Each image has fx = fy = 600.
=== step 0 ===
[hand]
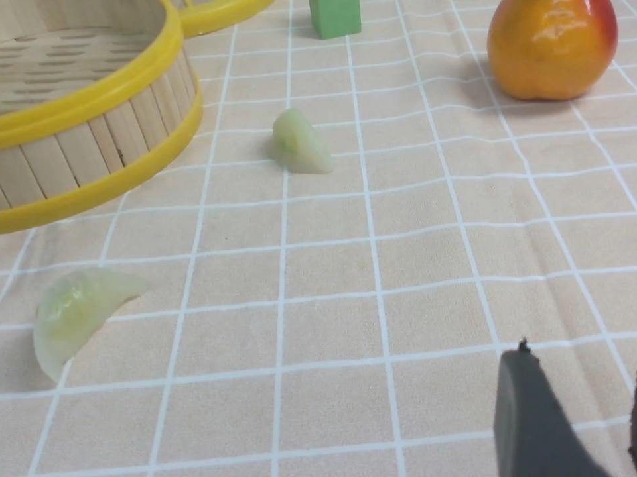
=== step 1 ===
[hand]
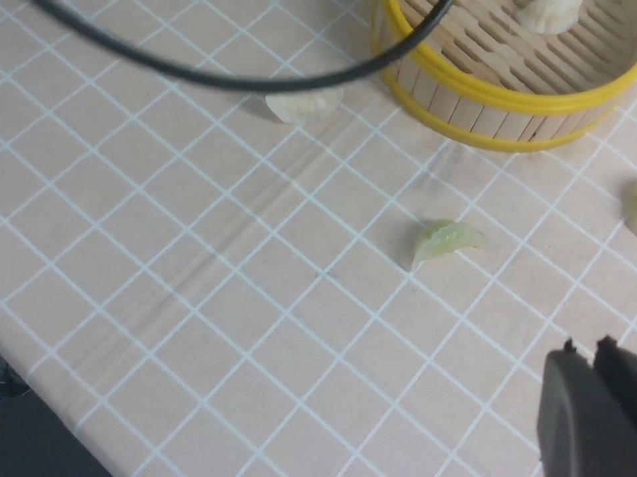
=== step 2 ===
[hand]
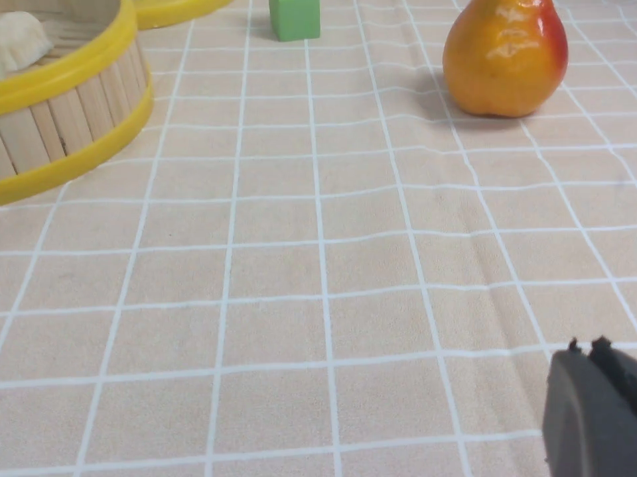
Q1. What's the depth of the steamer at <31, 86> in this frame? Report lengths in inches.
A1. 12.9

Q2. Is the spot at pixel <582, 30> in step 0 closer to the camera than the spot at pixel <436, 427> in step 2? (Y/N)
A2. N

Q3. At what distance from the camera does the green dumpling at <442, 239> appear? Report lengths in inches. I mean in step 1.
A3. 16.7

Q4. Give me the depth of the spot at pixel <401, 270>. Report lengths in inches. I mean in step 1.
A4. 17.4

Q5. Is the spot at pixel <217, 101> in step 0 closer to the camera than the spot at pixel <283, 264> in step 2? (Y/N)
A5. N

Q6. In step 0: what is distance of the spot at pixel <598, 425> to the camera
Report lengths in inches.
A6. 9.0

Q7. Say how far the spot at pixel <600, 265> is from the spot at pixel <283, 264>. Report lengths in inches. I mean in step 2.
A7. 6.4

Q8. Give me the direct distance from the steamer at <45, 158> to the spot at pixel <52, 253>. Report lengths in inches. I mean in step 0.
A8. 2.1

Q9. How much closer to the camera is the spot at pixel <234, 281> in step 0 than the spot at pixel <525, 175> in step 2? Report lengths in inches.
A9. 2.1

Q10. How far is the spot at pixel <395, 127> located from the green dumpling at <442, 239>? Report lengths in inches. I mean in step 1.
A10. 4.5

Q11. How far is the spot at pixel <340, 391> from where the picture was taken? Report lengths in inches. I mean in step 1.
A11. 15.9

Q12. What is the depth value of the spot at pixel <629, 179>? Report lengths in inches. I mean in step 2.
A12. 14.1

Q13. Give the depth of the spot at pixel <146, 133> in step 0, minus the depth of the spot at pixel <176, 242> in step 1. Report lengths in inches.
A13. -2.7

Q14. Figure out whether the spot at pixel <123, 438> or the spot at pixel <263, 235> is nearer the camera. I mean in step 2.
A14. spot at pixel <123, 438>

